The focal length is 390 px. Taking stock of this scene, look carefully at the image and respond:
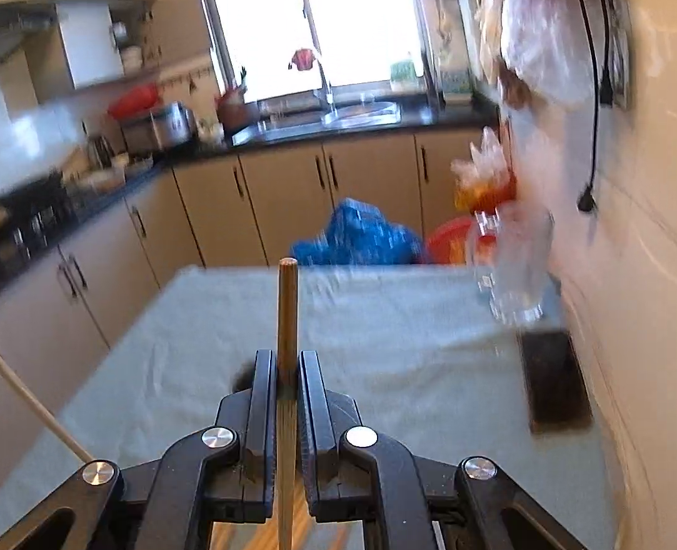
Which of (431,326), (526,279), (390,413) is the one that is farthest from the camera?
(431,326)

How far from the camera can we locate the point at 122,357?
540mm

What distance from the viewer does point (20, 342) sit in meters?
0.83

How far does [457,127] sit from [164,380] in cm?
130.6

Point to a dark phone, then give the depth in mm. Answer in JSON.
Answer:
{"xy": [553, 380], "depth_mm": 401}

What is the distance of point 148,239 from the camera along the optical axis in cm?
146.6

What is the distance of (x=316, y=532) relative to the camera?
30.1 cm

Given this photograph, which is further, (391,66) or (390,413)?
(391,66)

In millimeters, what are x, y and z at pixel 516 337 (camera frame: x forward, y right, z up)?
(483, 247, -85)

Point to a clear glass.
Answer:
(516, 267)

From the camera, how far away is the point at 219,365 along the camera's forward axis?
0.51 meters

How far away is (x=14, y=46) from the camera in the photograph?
92.5 centimetres

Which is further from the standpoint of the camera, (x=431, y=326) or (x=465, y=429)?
(x=431, y=326)

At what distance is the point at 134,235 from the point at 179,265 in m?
0.34

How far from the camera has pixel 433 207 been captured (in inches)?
59.77

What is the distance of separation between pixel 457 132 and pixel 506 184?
31.2 centimetres

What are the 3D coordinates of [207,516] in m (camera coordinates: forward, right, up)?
(0.063, -0.024, -0.049)

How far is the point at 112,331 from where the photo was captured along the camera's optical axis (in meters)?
1.24

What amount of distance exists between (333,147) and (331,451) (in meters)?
1.48
